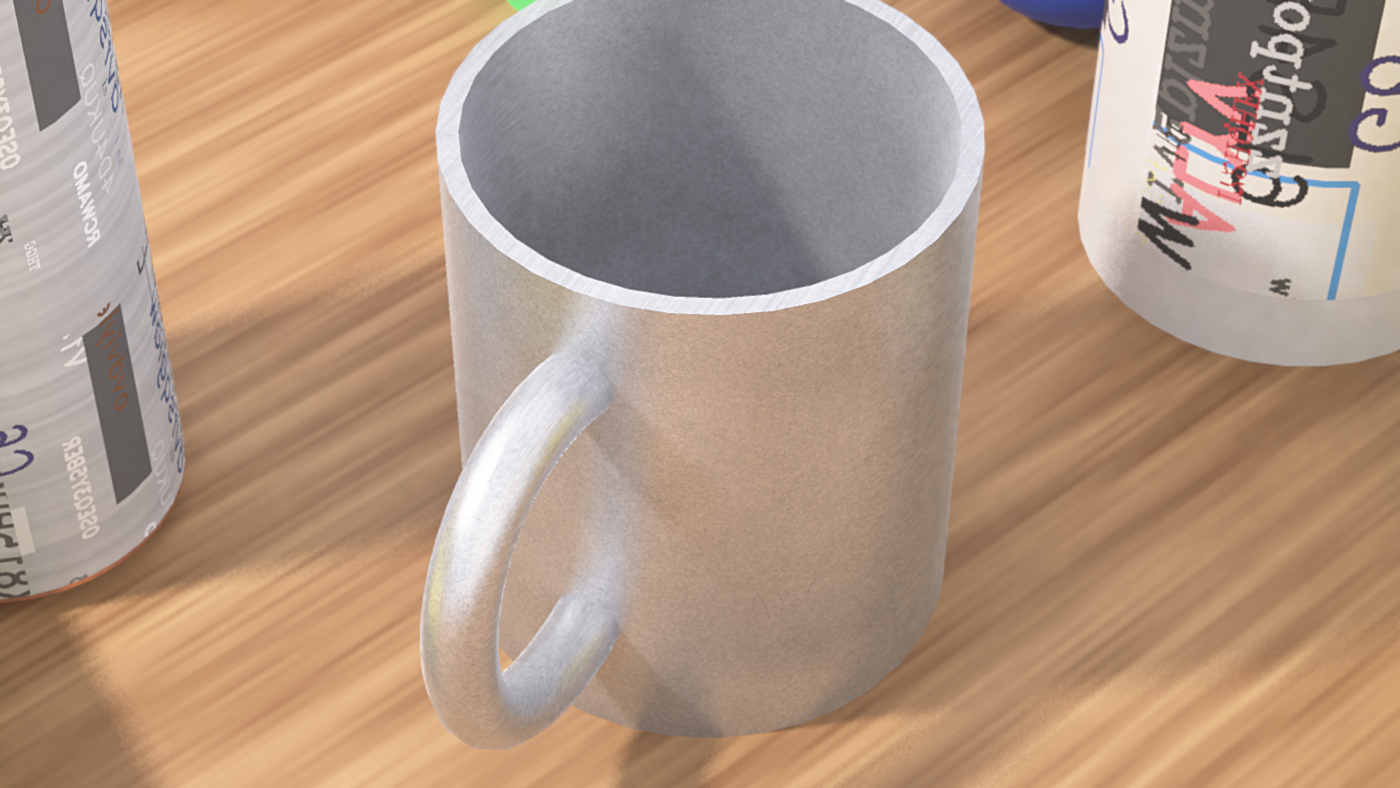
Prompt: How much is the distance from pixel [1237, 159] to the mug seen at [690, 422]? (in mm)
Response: 120 mm.

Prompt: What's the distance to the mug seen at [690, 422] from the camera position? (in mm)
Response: 370 mm.

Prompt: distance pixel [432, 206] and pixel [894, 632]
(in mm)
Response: 129 mm.

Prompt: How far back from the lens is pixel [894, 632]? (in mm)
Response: 419 mm.

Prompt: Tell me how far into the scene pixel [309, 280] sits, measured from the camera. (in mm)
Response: 485 mm.

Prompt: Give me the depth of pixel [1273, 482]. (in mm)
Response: 453 mm.

